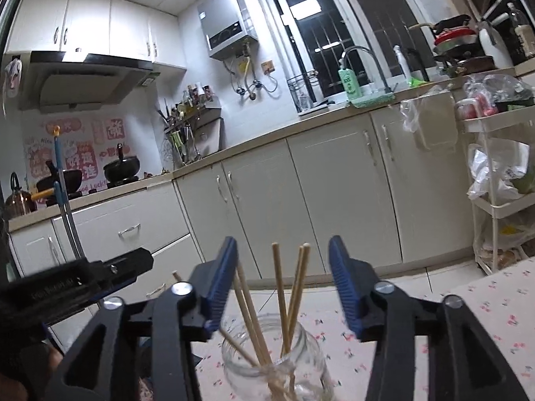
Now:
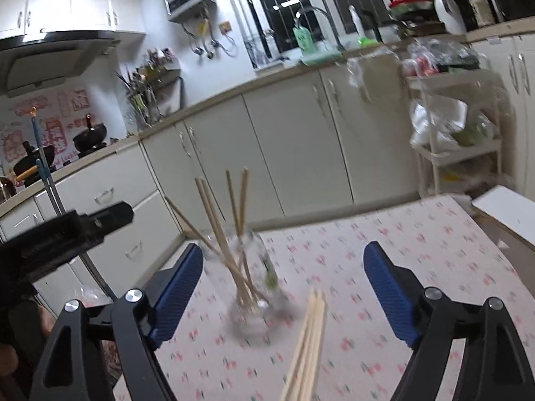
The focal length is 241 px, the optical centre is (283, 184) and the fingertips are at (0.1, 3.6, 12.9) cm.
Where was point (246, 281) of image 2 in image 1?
[287, 393]
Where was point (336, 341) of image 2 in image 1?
out of view
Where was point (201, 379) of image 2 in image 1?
out of view
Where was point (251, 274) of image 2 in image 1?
[298, 390]
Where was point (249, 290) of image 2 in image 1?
out of view
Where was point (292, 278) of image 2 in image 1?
[349, 379]
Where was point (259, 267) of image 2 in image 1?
[311, 376]
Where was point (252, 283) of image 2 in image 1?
[298, 397]
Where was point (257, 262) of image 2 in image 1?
[309, 372]
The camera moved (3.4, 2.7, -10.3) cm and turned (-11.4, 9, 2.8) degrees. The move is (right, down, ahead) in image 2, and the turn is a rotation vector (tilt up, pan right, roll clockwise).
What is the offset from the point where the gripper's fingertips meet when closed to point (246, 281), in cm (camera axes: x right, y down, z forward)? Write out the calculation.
In image 1: (287, 393)
Lens distortion: too large to triangulate
Estimated depth: about 25.8 cm
Right of the camera: about -4.3 cm
Down from the camera: about 11.2 cm
Offset = (right, down, depth) - fingertips = (-4.3, 11.2, 25.8) - (0.1, 3.6, 12.9) = (-4.4, 7.6, 12.9) cm
Between the fingers? no
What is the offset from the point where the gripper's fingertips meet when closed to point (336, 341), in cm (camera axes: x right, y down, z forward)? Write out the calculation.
In image 1: out of view, so can't triangulate
Estimated depth: about 21.5 cm
Right of the camera: about 5.8 cm
Down from the camera: about 17.1 cm
Offset = (right, down, depth) - fingertips = (5.8, 17.1, 21.5) - (0.1, 3.6, 12.9) = (5.7, 13.5, 8.6) cm
Between the fingers? no
